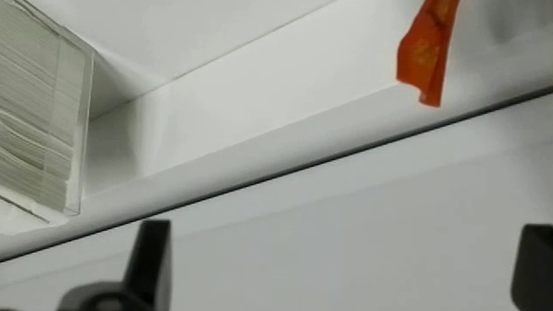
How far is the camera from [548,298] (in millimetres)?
149

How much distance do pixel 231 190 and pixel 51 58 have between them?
0.236m

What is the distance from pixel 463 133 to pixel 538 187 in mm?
78

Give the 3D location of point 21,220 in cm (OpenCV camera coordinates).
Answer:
(-22.0, 5.6, 53.6)

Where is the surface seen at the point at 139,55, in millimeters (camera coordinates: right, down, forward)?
(-139, -101, 641)

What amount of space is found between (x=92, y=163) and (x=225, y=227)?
0.602 ft

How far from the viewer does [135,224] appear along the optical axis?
781mm

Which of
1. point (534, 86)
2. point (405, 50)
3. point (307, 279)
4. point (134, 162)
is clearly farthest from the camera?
point (134, 162)

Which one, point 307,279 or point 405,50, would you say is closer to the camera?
point 405,50

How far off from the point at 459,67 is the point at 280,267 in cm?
25.6

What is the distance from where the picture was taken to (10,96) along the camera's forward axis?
20.54 inches

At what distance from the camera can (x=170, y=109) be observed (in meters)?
0.676

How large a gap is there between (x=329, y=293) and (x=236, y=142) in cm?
16.3

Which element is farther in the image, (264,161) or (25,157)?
(264,161)

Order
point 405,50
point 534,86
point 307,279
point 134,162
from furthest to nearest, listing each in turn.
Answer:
point 134,162 > point 307,279 > point 534,86 > point 405,50

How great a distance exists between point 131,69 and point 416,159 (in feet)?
0.996

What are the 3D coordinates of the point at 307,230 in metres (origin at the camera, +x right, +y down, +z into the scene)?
(0.029, 0.072, 0.619)

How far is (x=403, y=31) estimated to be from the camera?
1.716 feet

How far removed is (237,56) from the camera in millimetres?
637

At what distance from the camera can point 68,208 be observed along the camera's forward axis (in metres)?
0.554

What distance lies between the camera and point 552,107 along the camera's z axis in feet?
1.684

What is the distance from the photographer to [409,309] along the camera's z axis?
0.534 meters

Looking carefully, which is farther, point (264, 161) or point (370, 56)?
point (264, 161)
